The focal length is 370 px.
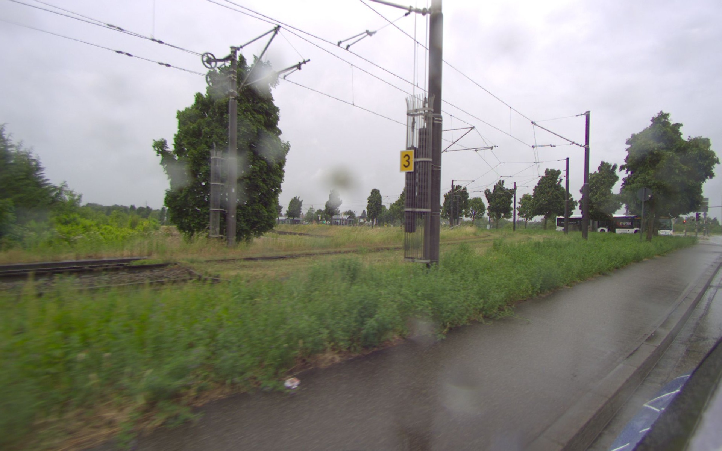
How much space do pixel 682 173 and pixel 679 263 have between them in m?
8.24

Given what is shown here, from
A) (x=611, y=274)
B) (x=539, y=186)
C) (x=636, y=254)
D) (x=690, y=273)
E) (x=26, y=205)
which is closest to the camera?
(x=611, y=274)

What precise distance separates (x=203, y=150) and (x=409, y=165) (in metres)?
13.0

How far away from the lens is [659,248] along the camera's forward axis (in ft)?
50.4

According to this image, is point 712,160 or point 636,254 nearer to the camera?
point 636,254

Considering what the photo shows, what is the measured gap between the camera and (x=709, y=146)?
59.4ft

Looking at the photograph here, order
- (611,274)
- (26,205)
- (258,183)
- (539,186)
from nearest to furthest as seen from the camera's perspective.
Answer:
(611,274) < (258,183) < (26,205) < (539,186)

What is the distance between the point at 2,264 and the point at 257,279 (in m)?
7.70

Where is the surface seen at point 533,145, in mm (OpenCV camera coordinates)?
(10324, -4255, 21677)

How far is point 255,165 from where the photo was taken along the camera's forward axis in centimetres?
1809

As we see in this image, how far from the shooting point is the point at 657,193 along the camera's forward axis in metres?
20.3

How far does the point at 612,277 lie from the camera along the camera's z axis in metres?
9.00

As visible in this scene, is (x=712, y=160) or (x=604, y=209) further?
(x=604, y=209)

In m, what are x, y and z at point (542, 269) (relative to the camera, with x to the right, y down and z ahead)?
(3.54, 0.88, 7.08)

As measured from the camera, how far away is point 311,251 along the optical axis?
1268 centimetres

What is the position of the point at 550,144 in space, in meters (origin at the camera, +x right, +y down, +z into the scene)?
(11.16, -4.27, 21.44)

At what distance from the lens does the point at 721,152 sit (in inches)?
775

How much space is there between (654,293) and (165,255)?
39.3 feet

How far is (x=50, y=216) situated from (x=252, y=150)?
13.8 metres

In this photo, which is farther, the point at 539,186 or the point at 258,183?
the point at 539,186

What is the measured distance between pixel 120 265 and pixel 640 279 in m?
12.9

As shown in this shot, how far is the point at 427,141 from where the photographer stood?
6920 mm

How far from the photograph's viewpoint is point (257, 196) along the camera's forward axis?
20394 millimetres
